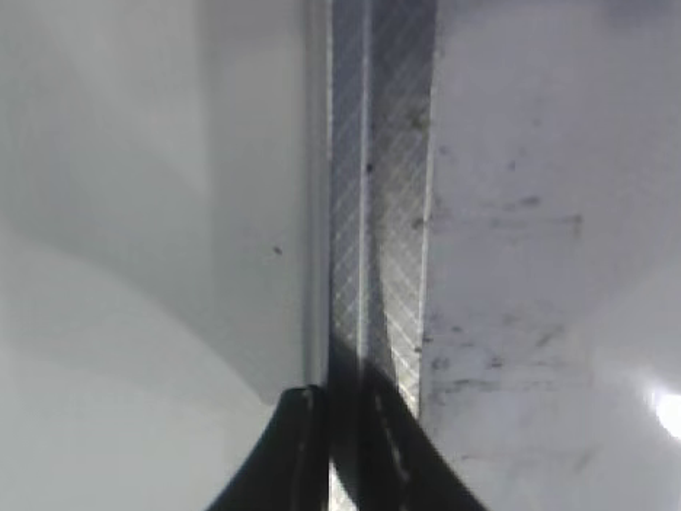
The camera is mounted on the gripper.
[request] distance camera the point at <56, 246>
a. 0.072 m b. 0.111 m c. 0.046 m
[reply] b.
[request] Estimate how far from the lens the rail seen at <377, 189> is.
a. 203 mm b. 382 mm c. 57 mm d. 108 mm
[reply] d.
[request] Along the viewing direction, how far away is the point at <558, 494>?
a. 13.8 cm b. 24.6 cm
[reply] a.
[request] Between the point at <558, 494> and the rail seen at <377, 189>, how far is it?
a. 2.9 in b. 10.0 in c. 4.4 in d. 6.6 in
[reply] a.
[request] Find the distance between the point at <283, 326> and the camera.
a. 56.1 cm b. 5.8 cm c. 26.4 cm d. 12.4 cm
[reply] d.
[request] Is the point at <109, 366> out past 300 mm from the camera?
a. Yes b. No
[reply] b.
